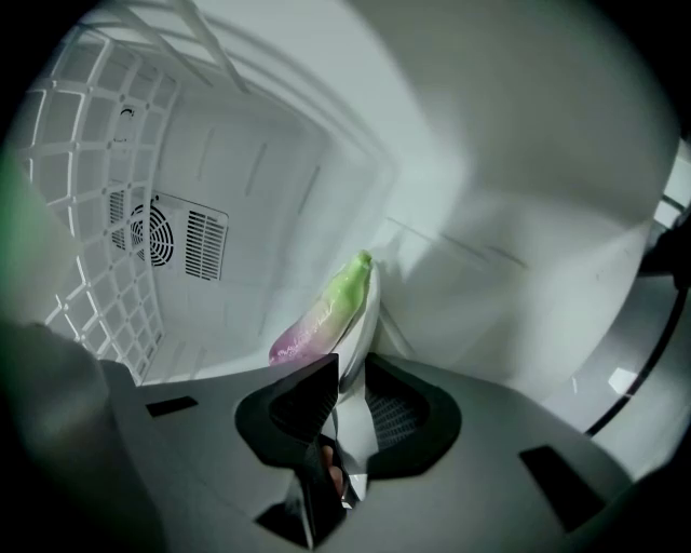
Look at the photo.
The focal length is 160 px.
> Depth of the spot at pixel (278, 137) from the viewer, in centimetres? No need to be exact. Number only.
12
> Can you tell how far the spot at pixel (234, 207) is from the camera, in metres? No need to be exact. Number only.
0.15
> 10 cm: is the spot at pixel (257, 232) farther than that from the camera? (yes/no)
yes
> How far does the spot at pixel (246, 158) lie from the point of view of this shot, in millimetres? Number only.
126
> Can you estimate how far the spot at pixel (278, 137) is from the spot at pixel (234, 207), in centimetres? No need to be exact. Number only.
9
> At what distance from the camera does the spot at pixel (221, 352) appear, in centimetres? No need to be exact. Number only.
22
